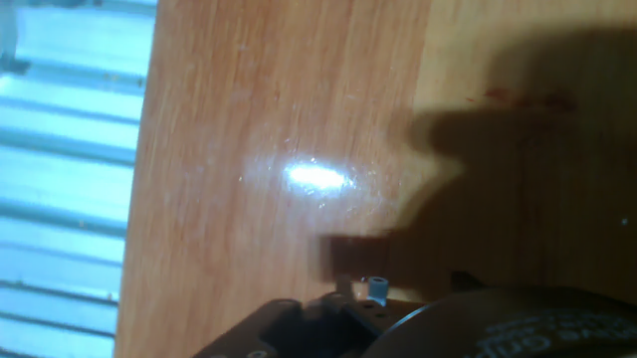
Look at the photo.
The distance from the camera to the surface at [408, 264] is twenty-seven centimetres.
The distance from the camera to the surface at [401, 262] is twenty-seven centimetres.
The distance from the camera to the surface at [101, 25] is twenty-eight centimetres.
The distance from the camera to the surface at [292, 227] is twenty-eight centimetres.
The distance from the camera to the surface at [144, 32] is twenty-eight centimetres.
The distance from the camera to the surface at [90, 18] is twenty-eight centimetres.
